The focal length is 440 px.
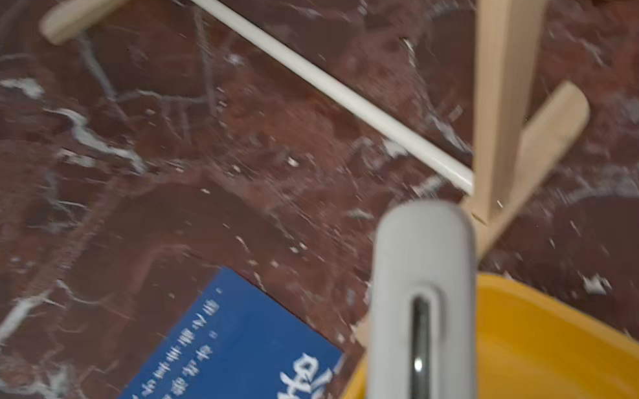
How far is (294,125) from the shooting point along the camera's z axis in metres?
0.350

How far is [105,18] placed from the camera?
0.470 m

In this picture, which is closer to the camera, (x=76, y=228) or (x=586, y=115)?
(x=586, y=115)

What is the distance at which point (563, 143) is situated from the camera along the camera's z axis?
269 mm

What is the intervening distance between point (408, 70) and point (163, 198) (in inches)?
8.08

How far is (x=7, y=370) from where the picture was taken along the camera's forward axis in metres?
0.318

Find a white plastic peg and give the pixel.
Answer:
(393, 378)

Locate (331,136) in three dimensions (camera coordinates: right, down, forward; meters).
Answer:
(0.011, -0.046, 0.336)

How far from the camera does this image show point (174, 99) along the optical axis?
0.395m

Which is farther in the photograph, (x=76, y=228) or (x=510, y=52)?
(x=76, y=228)

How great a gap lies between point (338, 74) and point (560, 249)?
0.708 feet

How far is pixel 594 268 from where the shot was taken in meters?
0.241

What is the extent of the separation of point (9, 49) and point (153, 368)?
0.352 m

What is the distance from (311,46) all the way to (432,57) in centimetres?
10.8

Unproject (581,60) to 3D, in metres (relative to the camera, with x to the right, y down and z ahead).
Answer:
(0.208, -0.104, 0.307)

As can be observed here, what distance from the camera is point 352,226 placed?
0.977 feet

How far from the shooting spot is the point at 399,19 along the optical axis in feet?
1.234
